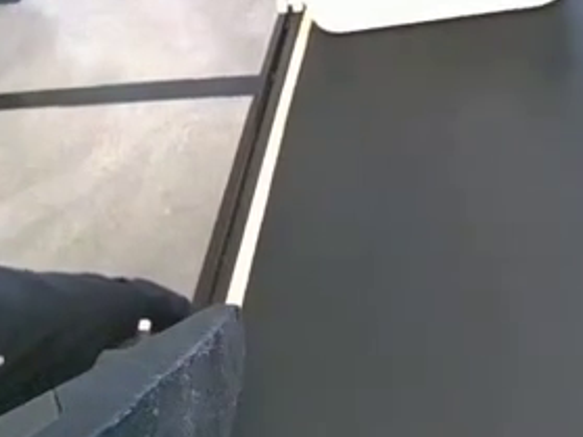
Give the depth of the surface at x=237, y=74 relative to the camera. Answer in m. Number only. 1.920
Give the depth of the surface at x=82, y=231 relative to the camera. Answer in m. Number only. 1.774
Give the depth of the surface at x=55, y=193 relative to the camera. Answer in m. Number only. 1.890
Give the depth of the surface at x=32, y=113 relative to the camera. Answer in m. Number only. 2.137
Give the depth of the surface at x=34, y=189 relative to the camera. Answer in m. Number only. 1.931
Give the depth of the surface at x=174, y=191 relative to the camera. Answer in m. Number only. 1.738
